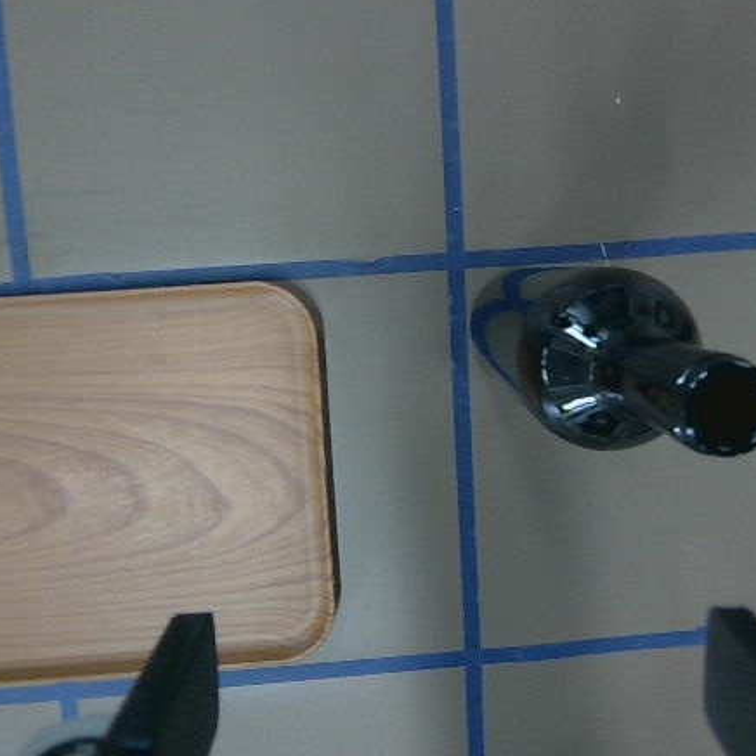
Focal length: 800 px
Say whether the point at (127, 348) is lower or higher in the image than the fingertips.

Higher

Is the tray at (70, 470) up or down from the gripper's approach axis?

Down

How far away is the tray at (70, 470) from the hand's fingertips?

Roughly 35.8 cm

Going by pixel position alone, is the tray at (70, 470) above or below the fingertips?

Above

